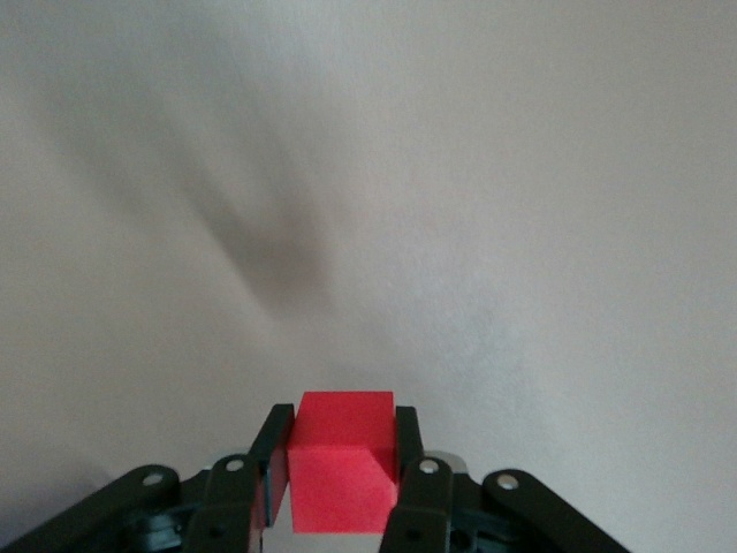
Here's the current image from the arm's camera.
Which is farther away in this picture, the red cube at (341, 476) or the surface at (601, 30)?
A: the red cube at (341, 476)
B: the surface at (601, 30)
B
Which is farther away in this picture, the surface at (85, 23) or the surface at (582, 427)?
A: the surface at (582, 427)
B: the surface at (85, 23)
A
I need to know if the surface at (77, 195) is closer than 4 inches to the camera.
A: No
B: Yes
A
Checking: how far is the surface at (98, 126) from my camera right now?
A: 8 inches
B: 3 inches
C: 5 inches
A
